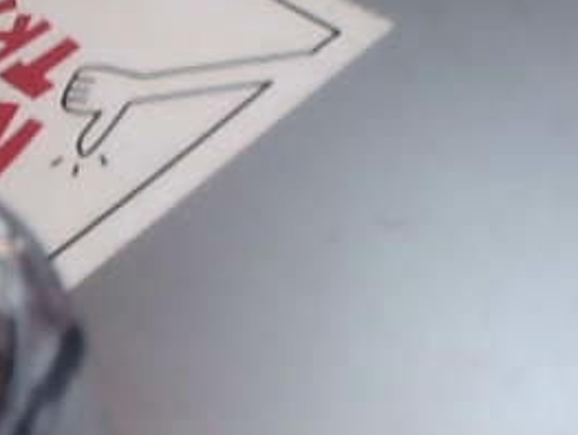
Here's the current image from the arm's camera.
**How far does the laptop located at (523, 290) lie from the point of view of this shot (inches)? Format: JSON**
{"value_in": 6.1}

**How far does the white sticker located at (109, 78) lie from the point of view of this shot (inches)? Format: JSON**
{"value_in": 7.5}

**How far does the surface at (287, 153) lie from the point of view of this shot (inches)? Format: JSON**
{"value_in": 6.9}

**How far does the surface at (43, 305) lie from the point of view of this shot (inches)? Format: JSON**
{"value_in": 6.3}

